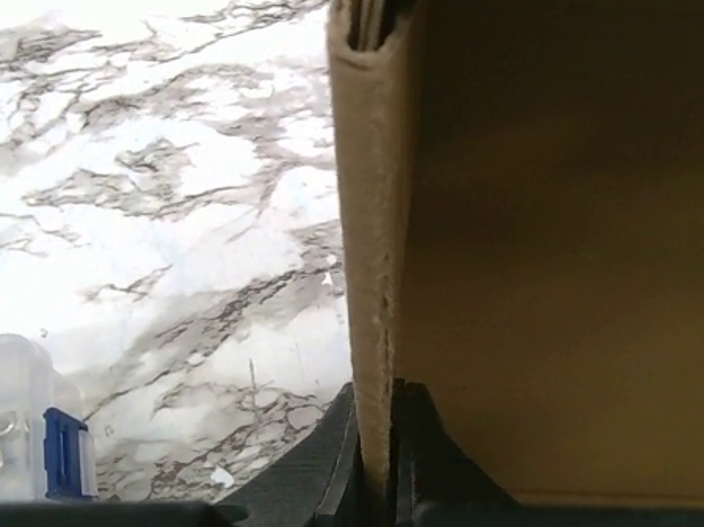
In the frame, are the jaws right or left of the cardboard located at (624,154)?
Left.
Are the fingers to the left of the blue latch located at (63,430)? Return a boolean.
False
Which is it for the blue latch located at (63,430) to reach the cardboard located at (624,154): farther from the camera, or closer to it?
Closer.
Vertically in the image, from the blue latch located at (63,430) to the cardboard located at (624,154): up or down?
Up.
